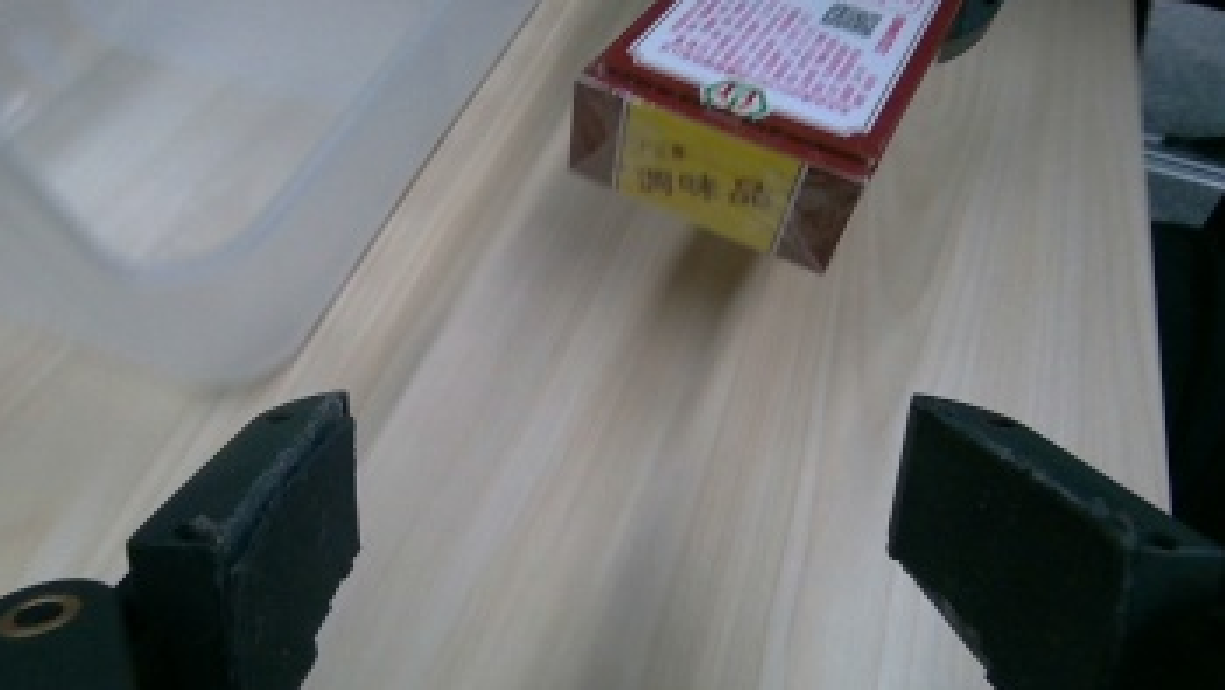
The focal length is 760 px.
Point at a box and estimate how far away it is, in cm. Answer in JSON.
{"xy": [743, 99], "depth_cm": 14.5}
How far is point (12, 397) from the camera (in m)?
0.180
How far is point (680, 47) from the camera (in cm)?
15.3
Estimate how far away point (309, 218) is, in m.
0.162
